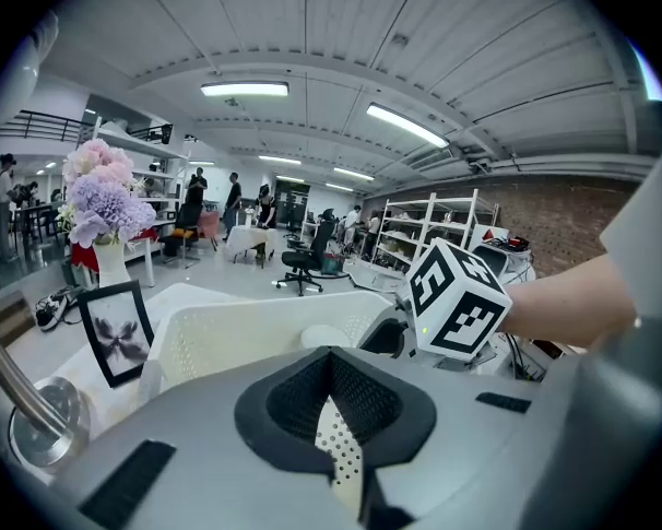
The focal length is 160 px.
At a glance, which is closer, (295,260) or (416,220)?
(295,260)

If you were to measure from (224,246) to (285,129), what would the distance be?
287.8 centimetres

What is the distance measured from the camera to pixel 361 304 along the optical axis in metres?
0.334

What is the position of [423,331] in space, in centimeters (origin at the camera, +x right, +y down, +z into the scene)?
(7.4, 5.3, 11.8)

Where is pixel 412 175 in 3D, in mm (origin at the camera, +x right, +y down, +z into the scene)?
(2138, -2351, 3804)

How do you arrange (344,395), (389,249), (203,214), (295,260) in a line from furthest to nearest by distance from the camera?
(389,249)
(203,214)
(295,260)
(344,395)

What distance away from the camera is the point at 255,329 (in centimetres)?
22.1

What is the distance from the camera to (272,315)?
23.3 centimetres

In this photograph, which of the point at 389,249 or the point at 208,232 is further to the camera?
the point at 389,249

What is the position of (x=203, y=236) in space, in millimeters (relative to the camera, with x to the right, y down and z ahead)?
(-2459, -562, 2698)

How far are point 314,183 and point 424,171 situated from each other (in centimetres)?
307.6

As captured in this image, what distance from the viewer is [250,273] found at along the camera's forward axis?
2402 mm

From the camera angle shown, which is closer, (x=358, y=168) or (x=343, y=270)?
(x=343, y=270)

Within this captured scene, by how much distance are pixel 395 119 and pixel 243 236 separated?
2.714 metres

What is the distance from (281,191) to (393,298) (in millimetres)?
4332

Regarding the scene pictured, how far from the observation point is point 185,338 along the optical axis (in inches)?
6.04

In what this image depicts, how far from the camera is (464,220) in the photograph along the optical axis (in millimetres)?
2480

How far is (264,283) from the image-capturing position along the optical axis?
2.227 metres

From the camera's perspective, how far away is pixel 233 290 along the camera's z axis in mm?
1870

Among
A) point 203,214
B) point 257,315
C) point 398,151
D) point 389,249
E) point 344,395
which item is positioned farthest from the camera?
point 389,249

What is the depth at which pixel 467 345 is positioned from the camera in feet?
0.351

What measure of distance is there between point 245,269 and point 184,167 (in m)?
2.630

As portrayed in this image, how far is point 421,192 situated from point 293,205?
3.572 meters
